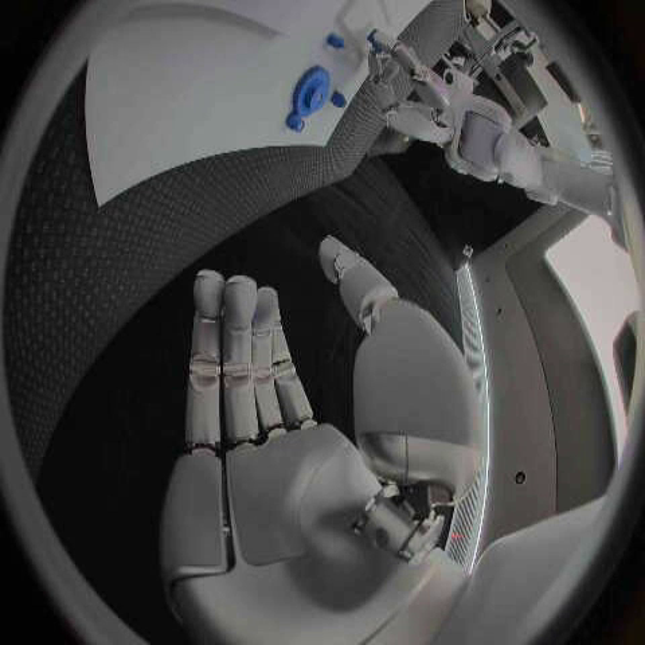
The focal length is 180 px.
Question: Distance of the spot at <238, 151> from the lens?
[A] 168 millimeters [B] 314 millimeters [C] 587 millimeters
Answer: [A]

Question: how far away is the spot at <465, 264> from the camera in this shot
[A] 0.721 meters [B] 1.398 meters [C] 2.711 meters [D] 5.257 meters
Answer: [C]

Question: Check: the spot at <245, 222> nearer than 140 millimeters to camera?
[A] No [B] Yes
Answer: [A]

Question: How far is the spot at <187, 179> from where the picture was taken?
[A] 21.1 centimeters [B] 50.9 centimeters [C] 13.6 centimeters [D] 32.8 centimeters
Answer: [C]

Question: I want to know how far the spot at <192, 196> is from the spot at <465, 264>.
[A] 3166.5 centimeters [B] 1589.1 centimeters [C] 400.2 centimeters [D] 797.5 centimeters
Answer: [C]

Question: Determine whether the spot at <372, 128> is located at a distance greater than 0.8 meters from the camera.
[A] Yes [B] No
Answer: [B]

